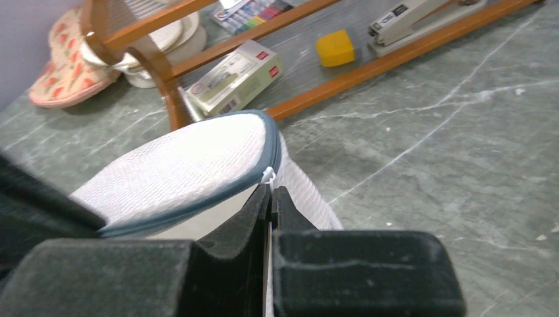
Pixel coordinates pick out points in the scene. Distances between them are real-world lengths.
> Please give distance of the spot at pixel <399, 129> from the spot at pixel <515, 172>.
Roughly 11.2 centimeters.
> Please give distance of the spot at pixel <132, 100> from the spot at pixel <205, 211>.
Roughly 40.1 centimeters.
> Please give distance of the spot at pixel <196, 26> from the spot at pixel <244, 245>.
Roughly 48.2 centimeters.
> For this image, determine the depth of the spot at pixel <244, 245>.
7.3 centimeters or so.
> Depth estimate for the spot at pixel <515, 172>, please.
It's roughly 26.3 centimeters from the lens.
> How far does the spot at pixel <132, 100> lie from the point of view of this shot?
Roughly 46.8 centimeters.
